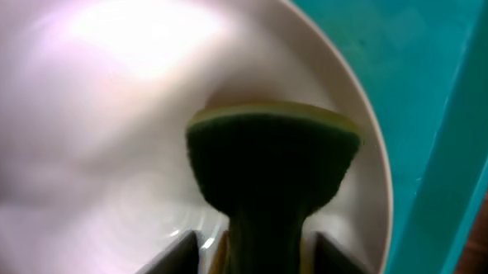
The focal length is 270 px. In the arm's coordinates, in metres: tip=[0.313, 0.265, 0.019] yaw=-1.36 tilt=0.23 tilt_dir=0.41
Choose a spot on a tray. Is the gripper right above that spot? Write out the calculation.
Tray: pixel (431, 50)
Where the gripper would land: (257, 216)
Gap right in the image ≈ 0.066 m
Gap up in the image ≈ 0.069 m
Image right, in the arm's axes = (cos(yaw), sin(yaw)) = (cos(-1.36), sin(-1.36)) = (0.209, -0.978)
Image up, in the arm's axes = (-sin(yaw), cos(yaw)) = (0.978, 0.209)
Move = gap right · image right + gap up · image up = 0.066 · (0.209, -0.978) + 0.069 · (0.978, 0.209) = (0.081, -0.050) m
Goal = tip + move = (0.313, 0.265) + (0.081, -0.050) = (0.394, 0.215) m
Length of the move = √(0.081² + (-0.050)²) = 0.095 m
Lined up (within 0.02 m)? 0.095 ≥ 0.02, so no
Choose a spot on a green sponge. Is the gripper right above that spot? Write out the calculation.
Green sponge: pixel (272, 149)
Where the gripper would land: (257, 216)
Gap right in the image ≈ 0.005 m
Gap up in the image ≈ 0.035 m
Image right, in the arm's axes = (cos(yaw), sin(yaw)) = (cos(-1.36), sin(-1.36)) = (0.209, -0.978)
Image up, in the arm's axes = (-sin(yaw), cos(yaw)) = (0.978, 0.209)
Move = gap right · image right + gap up · image up = 0.005 · (0.209, -0.978) + 0.035 · (0.978, 0.209) = (0.035, 0.002) m
Goal = tip + move = (0.313, 0.265) + (0.035, 0.002) = (0.348, 0.267) m
Length of the move = √(0.035² + 0.002²) = 0.035 m
Lined up (within 0.02 m)? 0.035 ≥ 0.02, so no
